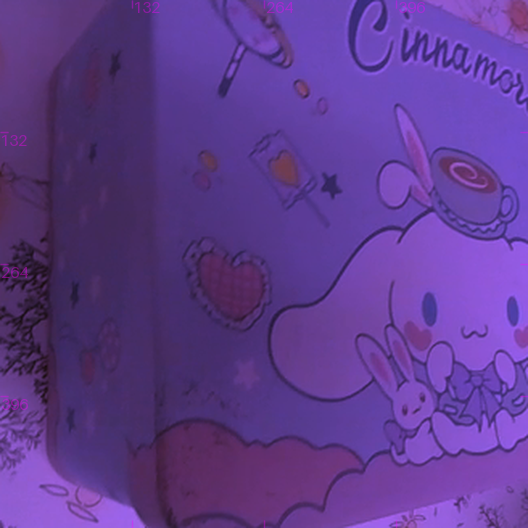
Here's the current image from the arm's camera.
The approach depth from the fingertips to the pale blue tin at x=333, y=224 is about 60 mm.
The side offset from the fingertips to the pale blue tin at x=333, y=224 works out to 7 mm to the right.
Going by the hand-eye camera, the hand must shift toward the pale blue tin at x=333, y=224 up.
